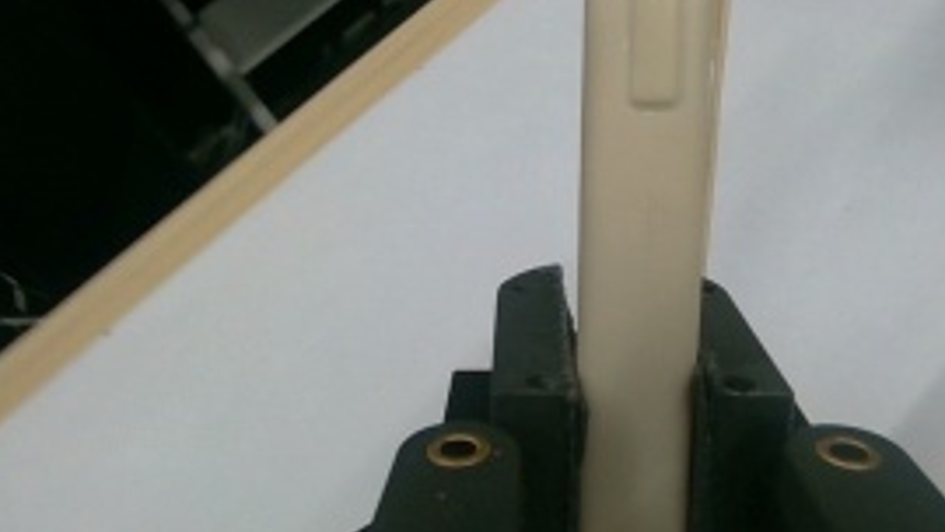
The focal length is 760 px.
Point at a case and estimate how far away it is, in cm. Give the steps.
Pixel: (649, 215)
Edges: (578, 279), (700, 285)
Apparent size = √((700 − 578)² + (285 − 279)²) = 122 px
Actual size ≈ 1.3 cm
Depth = focal length × actual size ÷ apparent size = 760 × 1.3 ÷ 122 = 8.1 cm
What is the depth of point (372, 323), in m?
0.29
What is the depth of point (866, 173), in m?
0.25
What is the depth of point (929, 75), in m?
0.27
